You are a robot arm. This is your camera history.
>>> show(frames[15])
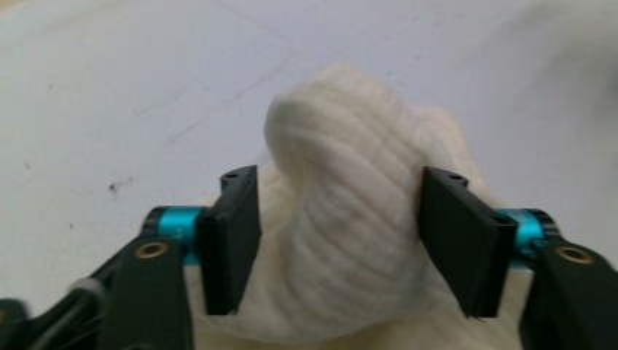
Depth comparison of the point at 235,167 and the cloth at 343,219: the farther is the point at 235,167.
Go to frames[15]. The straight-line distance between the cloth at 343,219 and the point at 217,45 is 8.5 inches.
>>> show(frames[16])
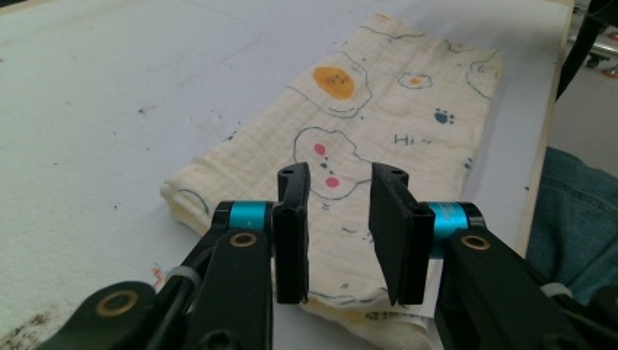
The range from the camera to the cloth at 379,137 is 9.1 inches.
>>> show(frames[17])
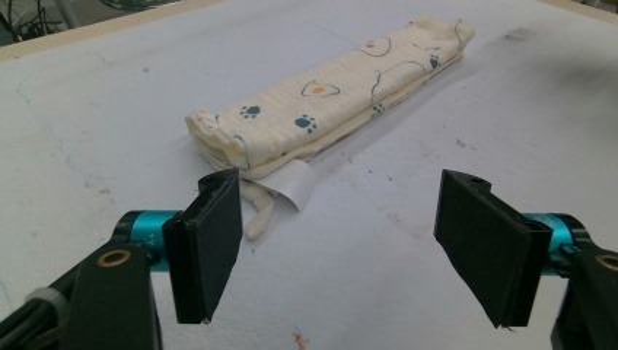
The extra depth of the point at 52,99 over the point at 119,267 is 7.8 inches.
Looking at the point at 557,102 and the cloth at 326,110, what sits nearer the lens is the cloth at 326,110.
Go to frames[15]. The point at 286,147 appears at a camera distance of 4.5 inches.
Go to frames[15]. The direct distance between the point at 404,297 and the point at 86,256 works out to 5.9 inches.
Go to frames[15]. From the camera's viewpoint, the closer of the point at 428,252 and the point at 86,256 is the point at 428,252.
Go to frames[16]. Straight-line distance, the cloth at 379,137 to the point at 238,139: 4.1 inches.
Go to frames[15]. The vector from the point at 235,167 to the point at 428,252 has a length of 4.9 inches.
